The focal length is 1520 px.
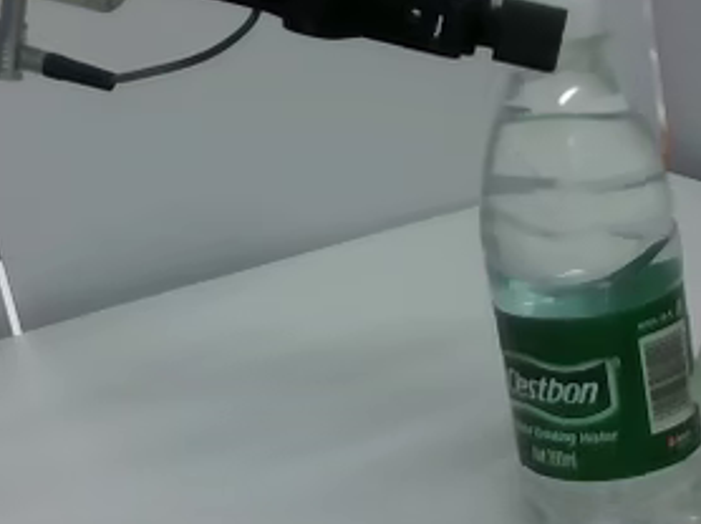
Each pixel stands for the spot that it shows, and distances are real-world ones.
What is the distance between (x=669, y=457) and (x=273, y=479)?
181mm

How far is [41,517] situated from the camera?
23.51 inches

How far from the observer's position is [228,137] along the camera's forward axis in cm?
86.4

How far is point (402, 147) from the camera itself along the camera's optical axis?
895 mm

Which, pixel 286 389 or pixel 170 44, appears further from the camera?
pixel 170 44

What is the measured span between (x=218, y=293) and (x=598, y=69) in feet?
1.39

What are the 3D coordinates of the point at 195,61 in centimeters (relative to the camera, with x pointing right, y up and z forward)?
(-8.4, 10.9, 83.5)

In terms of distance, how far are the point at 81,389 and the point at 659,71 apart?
0.41 m

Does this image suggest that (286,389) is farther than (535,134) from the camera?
Yes

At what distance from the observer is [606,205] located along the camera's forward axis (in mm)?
443

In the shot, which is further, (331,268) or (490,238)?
(331,268)

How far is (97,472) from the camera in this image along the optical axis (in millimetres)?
632

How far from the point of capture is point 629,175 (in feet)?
1.46

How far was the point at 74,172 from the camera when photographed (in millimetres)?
844

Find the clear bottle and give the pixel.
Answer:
(591, 353)

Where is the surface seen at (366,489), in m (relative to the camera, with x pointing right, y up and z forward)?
(0.006, -0.084, 0.563)

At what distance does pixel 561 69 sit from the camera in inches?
17.42

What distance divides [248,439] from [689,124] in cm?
39.5
